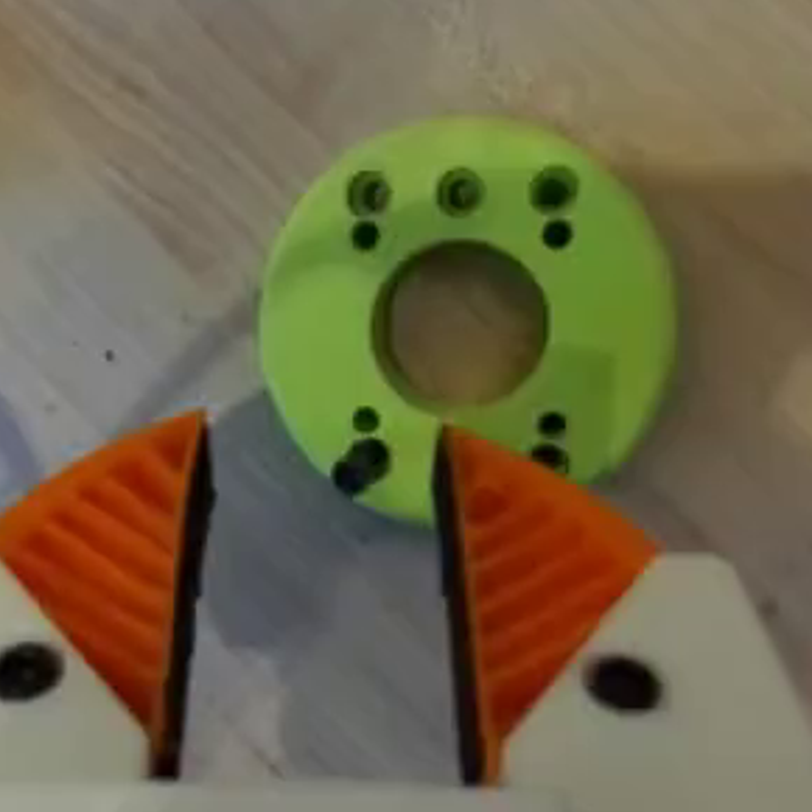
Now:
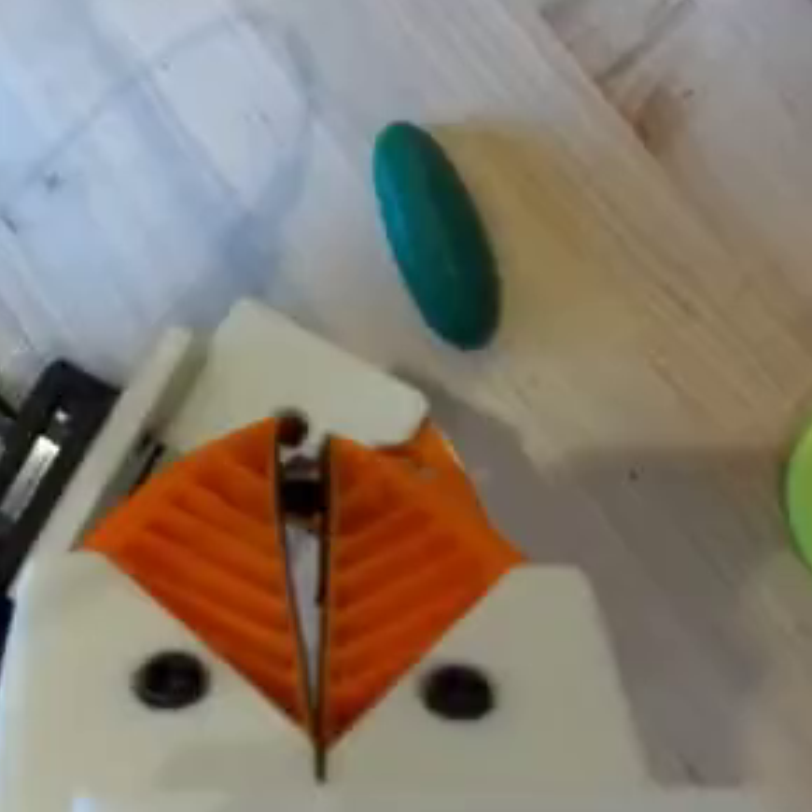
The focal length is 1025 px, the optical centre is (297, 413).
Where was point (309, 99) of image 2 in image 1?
out of view
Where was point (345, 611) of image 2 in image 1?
on the gripper
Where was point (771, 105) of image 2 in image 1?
out of view
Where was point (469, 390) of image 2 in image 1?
out of view
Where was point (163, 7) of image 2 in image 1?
out of view
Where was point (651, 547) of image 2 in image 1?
hidden
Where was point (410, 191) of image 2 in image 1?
out of view
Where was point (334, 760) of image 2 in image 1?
on the gripper
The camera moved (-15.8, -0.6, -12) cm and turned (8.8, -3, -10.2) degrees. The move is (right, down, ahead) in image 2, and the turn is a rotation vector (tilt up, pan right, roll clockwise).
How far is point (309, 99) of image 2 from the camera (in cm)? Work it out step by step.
Match in image 1: out of view, so can't triangulate
Depth by eye: about 41.8 cm
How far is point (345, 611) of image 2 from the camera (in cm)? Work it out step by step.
Match in image 1: it moves with the camera, so can't triangulate
Depth by eye: about 15.6 cm
